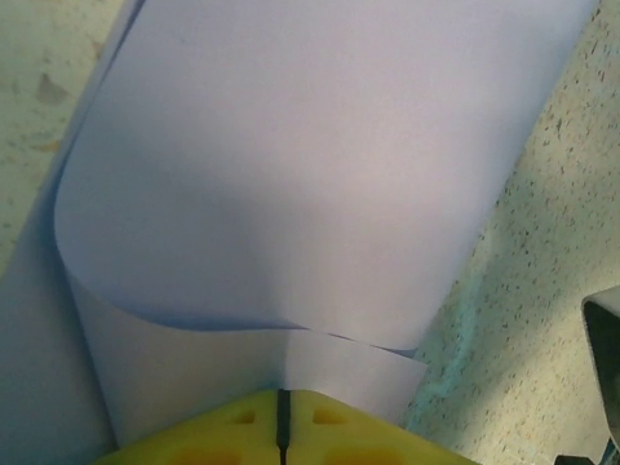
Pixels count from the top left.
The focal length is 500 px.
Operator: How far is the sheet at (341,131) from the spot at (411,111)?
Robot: 1.9 centimeters
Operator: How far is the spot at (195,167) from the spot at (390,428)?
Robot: 4.7 centimeters
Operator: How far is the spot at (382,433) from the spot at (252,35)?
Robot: 5.9 centimeters
